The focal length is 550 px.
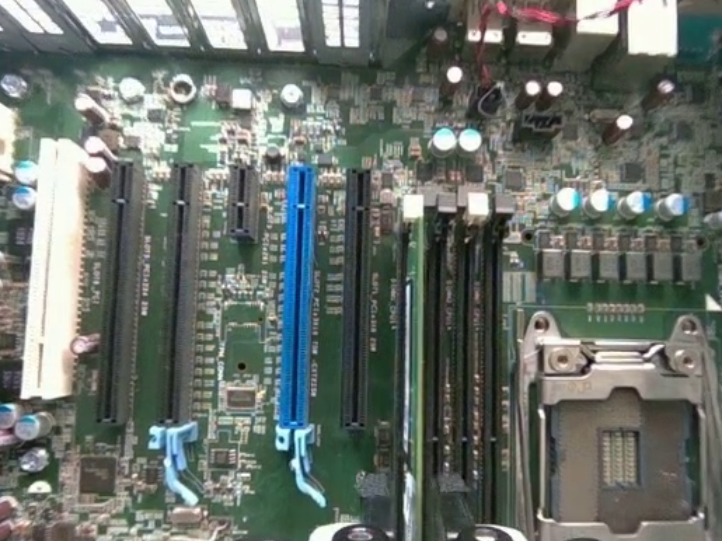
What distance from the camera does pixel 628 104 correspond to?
8.31 inches

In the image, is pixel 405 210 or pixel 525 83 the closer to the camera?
pixel 405 210

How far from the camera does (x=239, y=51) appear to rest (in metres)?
0.206

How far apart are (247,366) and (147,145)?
89 millimetres

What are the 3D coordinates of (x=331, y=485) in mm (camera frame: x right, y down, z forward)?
(-10, 76, 192)

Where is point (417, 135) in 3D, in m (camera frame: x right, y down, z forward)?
(0.021, -0.051, 0.209)

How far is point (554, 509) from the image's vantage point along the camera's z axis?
189mm

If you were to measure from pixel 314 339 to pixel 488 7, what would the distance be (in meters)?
0.133

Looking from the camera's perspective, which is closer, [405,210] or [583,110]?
[405,210]

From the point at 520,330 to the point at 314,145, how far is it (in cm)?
10.2

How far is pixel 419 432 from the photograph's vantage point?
170 mm

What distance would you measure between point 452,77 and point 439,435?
12.7 cm

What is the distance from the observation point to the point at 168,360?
0.189 m

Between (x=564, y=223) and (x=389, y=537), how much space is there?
13.9 centimetres

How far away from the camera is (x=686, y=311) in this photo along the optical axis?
20.2 cm

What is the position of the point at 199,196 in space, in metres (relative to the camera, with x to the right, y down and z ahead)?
(-0.057, -0.026, 0.200)

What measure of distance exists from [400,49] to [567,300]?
4.49 inches

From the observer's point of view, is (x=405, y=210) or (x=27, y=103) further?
(x=27, y=103)

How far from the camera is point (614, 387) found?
191 mm

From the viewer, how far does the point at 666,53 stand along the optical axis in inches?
7.21

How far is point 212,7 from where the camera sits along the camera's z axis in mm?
182
